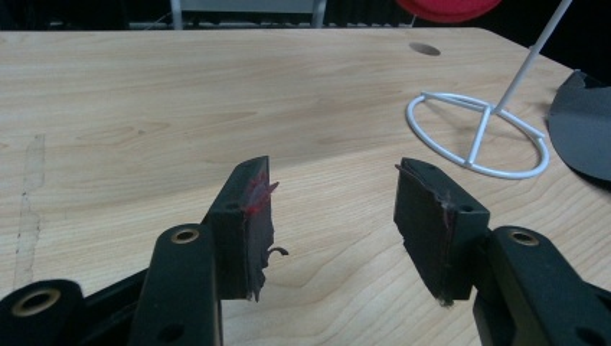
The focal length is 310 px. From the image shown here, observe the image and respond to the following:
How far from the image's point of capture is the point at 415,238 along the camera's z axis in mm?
91

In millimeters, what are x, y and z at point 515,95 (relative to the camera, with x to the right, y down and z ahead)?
(269, -100, 399)

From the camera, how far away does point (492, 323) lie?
6.5 centimetres

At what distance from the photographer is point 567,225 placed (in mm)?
231

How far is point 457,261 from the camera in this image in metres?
0.076

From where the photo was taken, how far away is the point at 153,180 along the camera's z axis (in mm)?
200

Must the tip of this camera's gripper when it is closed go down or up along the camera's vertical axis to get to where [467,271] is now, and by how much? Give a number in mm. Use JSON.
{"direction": "down", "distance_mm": 22}

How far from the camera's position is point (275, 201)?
0.667ft

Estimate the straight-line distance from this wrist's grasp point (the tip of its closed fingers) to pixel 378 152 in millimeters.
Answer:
159

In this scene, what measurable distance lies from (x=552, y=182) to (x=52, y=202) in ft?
1.215

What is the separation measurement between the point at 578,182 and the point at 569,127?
0.267 ft

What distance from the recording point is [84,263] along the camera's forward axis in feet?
0.504

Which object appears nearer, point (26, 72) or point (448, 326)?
point (448, 326)

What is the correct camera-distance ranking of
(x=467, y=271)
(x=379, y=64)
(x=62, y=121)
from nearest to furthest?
(x=467, y=271), (x=62, y=121), (x=379, y=64)

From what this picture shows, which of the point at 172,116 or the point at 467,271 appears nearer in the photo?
the point at 467,271

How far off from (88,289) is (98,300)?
0.107 metres

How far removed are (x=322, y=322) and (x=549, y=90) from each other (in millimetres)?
477

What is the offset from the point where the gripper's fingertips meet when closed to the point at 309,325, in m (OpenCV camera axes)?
(-0.008, 0.070, 0.037)

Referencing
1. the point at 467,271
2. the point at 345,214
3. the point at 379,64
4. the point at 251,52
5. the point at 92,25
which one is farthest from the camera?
the point at 92,25

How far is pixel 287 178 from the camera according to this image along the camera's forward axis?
0.724 feet

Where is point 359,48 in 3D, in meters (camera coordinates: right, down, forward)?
(0.075, -0.175, 0.437)

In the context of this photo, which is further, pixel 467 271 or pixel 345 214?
pixel 345 214

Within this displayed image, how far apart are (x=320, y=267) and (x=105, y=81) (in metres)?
0.251

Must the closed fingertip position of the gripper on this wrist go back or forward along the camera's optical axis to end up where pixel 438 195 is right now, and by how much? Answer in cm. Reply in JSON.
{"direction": "back", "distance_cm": 3.2}

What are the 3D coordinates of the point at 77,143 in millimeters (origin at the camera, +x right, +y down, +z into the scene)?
(-157, -21, 214)

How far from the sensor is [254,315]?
0.486ft

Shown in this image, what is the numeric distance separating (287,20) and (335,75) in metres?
1.861
